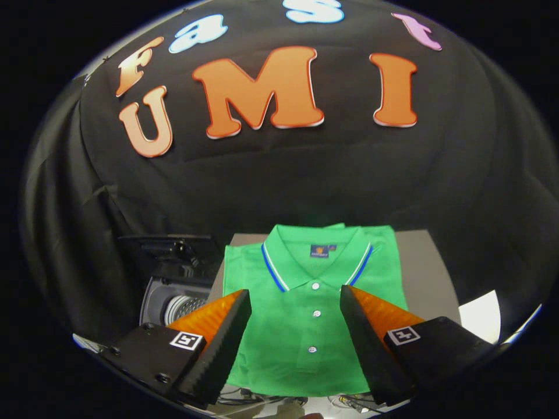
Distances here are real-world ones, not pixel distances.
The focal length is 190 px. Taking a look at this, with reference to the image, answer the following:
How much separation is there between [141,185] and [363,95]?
98.7 centimetres

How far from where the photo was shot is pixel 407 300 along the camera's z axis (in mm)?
208

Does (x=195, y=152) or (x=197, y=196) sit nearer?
(x=195, y=152)

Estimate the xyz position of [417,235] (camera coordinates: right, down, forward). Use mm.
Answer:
(291, 63, 314)

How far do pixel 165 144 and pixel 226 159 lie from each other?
26.5 centimetres

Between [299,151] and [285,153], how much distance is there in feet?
0.136

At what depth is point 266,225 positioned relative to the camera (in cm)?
75.5

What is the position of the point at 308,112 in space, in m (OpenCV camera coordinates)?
(0.073, -0.307, 0.444)

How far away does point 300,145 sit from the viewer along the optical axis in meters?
0.522

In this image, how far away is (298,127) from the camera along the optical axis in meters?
0.483

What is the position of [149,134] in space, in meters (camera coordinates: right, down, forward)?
(-0.510, -0.331, 0.529)

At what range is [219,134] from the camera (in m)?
0.519

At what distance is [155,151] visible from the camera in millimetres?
582

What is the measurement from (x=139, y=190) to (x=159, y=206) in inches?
6.18

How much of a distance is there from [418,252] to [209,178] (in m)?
0.674

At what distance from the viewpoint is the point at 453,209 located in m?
0.556

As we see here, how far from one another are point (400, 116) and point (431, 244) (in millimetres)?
418

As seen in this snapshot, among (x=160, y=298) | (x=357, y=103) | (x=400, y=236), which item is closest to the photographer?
(x=400, y=236)

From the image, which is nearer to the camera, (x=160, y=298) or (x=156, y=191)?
(x=160, y=298)

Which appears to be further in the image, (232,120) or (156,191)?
(156,191)

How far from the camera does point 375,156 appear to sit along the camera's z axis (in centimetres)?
50.3

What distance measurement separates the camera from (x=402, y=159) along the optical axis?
48.9 cm

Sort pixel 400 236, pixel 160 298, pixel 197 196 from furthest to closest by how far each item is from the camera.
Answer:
pixel 197 196 → pixel 160 298 → pixel 400 236
